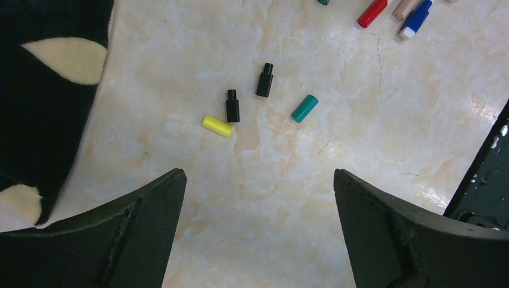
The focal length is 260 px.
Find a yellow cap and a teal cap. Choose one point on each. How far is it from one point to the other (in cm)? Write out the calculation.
Yellow cap: pixel (212, 124), depth ≈ 26.7 cm
Teal cap: pixel (310, 102), depth ≈ 26.7 cm
Offset across the image ≈ 10.3 cm
Depth offset = 26.7 - 26.7 = 0.0 cm
Straight-line distance = sqrt(offset across the image^2 + depth offset^2) = sqrt(10.3^2 + 0.0^2) = 10.3 cm
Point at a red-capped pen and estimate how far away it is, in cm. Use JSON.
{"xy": [365, 18], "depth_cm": 26.0}
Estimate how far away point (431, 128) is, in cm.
28.4
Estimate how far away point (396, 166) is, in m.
0.29
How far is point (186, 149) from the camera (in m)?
0.28
